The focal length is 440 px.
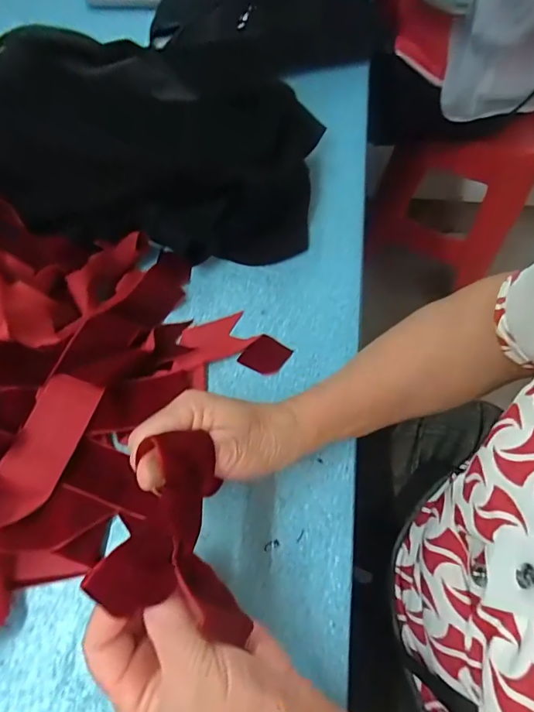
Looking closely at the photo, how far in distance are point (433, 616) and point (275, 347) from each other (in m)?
0.236

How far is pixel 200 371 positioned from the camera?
36.9 centimetres

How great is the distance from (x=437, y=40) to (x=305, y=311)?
55.1 centimetres

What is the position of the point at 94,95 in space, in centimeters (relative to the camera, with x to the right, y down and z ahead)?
(-14.5, -21.8, 36.9)

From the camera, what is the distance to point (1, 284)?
0.310 m

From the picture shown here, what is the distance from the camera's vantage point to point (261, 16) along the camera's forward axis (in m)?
0.489

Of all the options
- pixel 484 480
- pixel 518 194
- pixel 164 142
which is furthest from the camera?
pixel 518 194

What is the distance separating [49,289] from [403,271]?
1.036 m

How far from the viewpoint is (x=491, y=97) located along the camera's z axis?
0.694 m

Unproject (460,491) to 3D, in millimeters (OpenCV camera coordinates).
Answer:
(139, 98, 317)

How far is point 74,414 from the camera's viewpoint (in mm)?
328

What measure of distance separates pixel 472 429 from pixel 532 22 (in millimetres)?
552

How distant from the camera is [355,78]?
0.534 meters

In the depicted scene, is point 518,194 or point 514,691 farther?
point 518,194

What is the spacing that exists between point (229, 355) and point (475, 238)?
93.0cm

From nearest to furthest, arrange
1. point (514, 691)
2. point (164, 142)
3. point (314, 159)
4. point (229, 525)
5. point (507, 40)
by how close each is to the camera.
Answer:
point (514, 691)
point (229, 525)
point (164, 142)
point (314, 159)
point (507, 40)

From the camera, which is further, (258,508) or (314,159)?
(314,159)

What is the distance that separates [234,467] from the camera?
0.269m

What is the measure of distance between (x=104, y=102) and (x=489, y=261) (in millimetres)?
1054

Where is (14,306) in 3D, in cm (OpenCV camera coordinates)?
(-18.2, -3.5, 31.7)

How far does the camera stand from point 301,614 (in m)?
0.302

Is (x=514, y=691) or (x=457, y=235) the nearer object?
(x=514, y=691)

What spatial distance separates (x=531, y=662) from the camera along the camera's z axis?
209 mm
